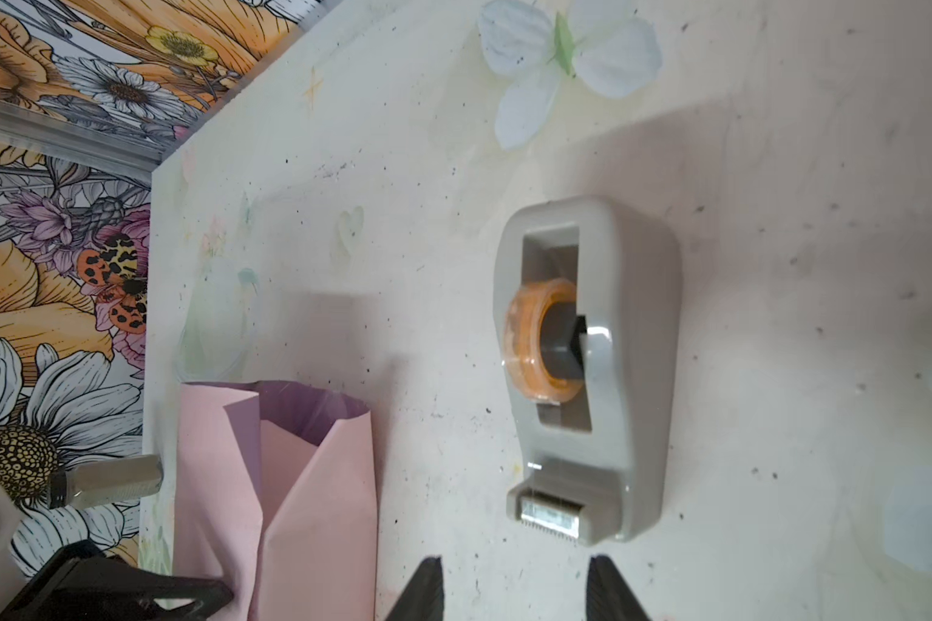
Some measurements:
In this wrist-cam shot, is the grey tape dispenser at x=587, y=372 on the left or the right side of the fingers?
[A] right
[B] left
A
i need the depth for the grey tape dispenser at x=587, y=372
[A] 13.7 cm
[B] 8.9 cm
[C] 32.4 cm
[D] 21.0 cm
A
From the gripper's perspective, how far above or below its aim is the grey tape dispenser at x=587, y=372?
1.9 cm up
